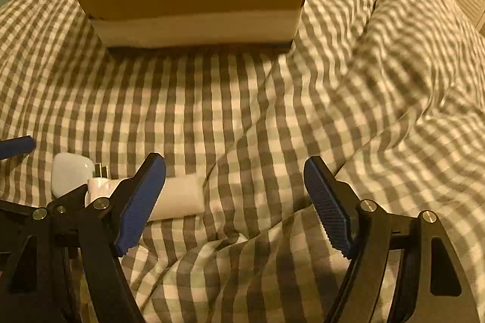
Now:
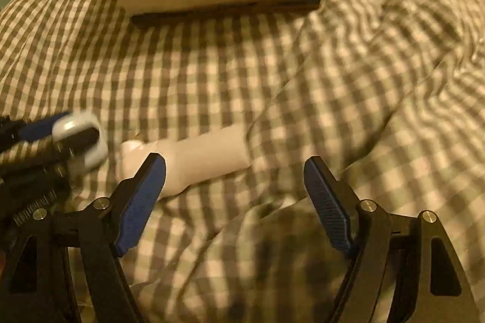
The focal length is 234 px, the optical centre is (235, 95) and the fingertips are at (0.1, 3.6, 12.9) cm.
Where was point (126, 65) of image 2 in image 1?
[100, 97]
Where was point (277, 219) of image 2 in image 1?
[228, 254]
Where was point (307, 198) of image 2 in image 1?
[257, 237]
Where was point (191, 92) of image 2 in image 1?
[159, 131]
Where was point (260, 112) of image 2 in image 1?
[221, 155]
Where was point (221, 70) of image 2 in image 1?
[188, 111]
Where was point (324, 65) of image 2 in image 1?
[285, 113]
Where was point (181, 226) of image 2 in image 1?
[145, 253]
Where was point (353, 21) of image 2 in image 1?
[320, 68]
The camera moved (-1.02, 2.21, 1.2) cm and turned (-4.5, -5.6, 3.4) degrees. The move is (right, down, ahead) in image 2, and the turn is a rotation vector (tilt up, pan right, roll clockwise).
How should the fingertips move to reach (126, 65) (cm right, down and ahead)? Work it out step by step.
In image 1: (100, 97)
Lens distortion: too large to triangulate
Estimated depth ≈ 21.8 cm
Right of the camera ≈ -11.1 cm
Down from the camera ≈ -3.1 cm
Offset = (right, down, depth) − fingertips = (-11.1, -3.1, 21.8) − (0.1, 3.6, 12.9) = (-11.2, -6.7, 8.9) cm
Between the fingers? no
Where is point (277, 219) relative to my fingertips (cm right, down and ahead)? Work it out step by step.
In image 1: (228, 254)
Lens distortion: too large to triangulate
Estimated depth ≈ 11.9 cm
Right of the camera ≈ 2.4 cm
Down from the camera ≈ 7.1 cm
Offset = (right, down, depth) − fingertips = (2.4, 7.1, 11.9) − (0.1, 3.6, 12.9) = (2.3, 3.5, -1.0) cm
Between the fingers? no
